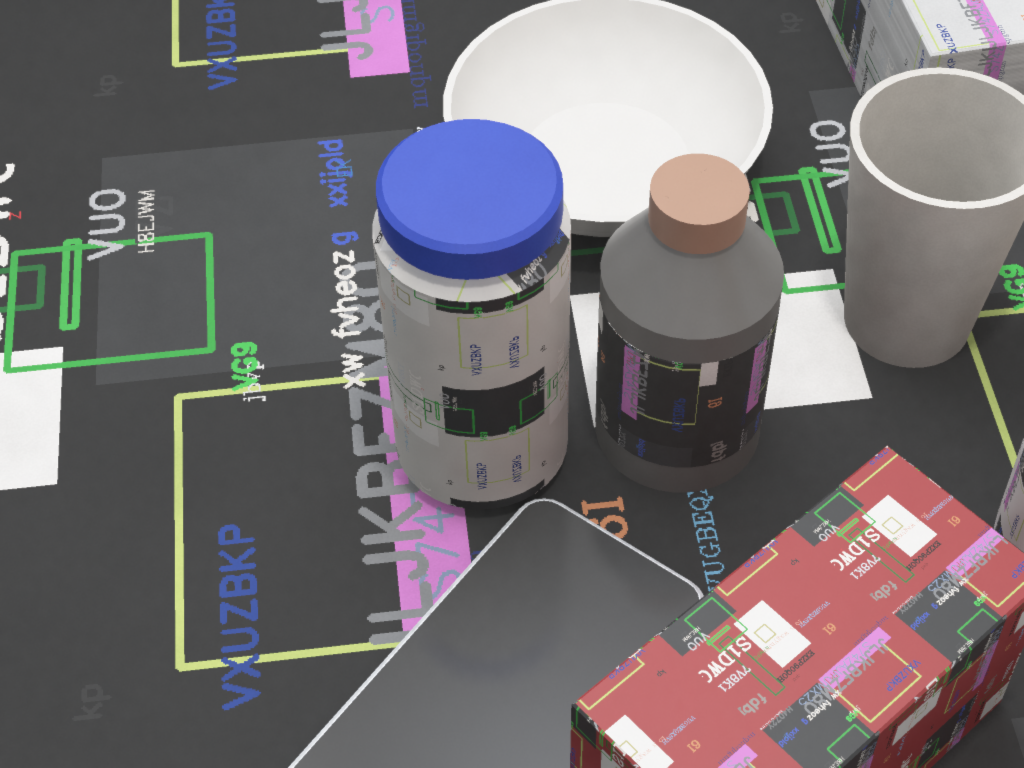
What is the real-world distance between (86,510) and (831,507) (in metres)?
0.26

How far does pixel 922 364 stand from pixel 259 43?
312mm

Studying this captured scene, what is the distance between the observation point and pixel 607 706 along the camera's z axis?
0.49 m

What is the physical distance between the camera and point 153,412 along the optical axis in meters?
0.65

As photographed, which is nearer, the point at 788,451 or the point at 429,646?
the point at 429,646

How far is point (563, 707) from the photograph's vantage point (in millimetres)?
563

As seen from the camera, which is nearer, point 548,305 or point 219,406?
point 548,305

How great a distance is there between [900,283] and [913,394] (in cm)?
5.1

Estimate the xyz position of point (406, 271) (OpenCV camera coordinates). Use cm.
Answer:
(-3.1, -3.3, 53.2)

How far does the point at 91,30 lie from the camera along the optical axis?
0.78m

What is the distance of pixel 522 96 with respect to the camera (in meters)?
0.73

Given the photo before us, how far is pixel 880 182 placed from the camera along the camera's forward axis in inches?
22.95

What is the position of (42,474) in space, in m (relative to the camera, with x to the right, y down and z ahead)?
(-0.164, 0.032, 0.631)

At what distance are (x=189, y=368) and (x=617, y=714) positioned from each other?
0.25 meters

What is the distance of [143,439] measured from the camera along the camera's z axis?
2.099ft

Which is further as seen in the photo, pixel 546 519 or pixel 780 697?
pixel 546 519

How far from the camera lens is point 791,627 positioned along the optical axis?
19.74 inches

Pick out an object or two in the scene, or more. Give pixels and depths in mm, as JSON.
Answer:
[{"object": "cup", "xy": [918, 240], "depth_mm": 593}, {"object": "jar", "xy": [475, 310], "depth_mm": 530}]
